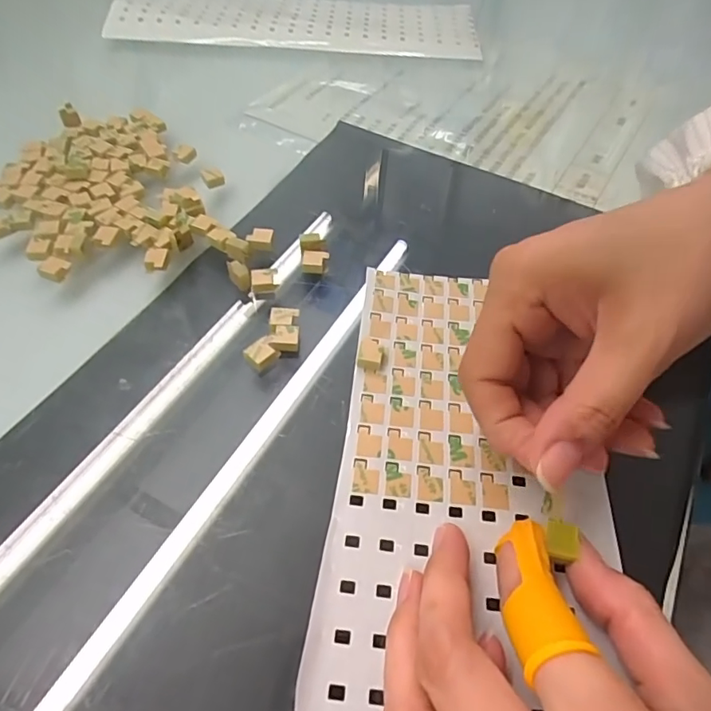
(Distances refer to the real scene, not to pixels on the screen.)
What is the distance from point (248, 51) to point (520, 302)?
332 millimetres

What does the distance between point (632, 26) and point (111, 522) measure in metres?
1.210

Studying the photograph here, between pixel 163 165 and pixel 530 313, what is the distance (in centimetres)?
22.8

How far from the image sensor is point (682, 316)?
15.2 cm

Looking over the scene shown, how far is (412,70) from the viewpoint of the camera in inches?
15.12

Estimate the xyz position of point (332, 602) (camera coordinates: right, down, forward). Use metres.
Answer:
(-0.007, 0.080, 0.165)

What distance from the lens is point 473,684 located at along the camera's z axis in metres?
0.124

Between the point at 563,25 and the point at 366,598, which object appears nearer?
the point at 366,598

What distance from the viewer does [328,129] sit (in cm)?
33.9

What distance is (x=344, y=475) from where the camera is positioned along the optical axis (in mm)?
190

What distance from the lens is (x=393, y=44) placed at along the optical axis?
396 millimetres

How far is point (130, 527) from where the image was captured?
0.972m

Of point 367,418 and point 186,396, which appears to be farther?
point 186,396

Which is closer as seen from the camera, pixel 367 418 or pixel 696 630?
pixel 367 418

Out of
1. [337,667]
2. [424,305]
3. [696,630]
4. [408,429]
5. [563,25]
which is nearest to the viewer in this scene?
[337,667]

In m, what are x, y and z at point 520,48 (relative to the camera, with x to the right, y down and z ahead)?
(0.283, -0.529, 0.880)

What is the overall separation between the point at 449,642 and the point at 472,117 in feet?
1.067

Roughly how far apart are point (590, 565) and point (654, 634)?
2.4 centimetres

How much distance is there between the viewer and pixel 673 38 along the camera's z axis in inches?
30.58

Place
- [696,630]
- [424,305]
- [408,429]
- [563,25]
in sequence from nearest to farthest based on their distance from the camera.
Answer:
[408,429]
[424,305]
[696,630]
[563,25]

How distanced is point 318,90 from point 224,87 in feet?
0.272

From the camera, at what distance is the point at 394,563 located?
17.3 centimetres

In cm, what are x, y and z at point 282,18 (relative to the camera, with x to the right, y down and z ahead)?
(-5.8, -26.8, 40.7)
